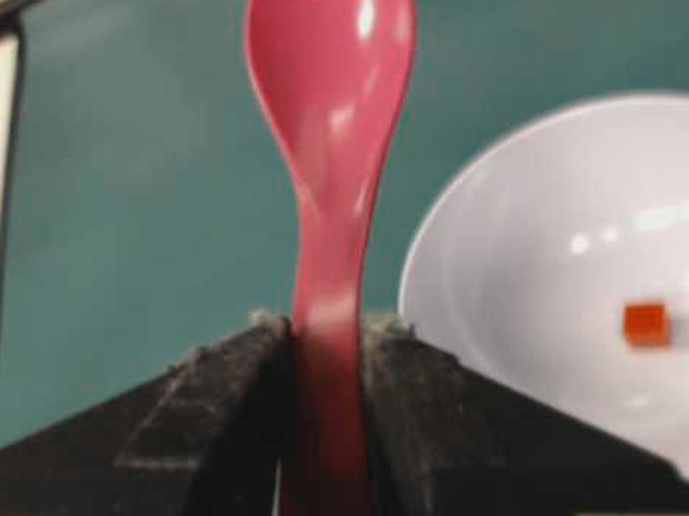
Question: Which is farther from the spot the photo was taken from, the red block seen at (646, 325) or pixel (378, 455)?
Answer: red block seen at (646, 325)

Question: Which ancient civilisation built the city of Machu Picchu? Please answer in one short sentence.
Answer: Machu Picchu was built by the Inca civilisation.

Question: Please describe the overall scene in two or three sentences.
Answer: A dark gripper at the bottom of the view holds a pinkish-red spoon upright above a teal surface. To the right is a white bowl containing a small orange-red cube. The image is somewhat blurry, and light reflects off both the spoon and the bowl.

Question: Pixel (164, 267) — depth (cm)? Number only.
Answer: 51.5

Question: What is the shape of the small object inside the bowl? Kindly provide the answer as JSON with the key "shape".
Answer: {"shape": "cube"}

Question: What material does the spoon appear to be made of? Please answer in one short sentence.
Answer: The spoon appears to be made of glossy plastic.

